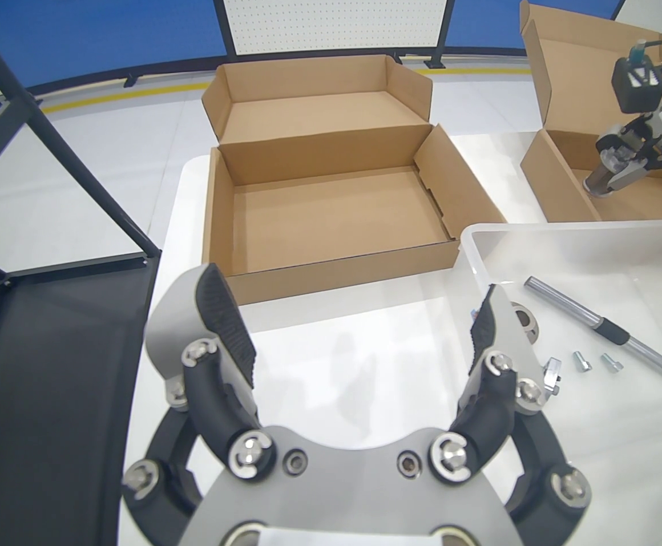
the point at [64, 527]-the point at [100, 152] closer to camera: the point at [64, 527]
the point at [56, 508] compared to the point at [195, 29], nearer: the point at [56, 508]
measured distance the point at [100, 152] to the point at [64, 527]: 186.3 cm
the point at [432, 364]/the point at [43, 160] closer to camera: the point at [432, 364]
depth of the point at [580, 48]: 43.1 cm
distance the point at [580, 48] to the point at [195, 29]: 195.9 cm
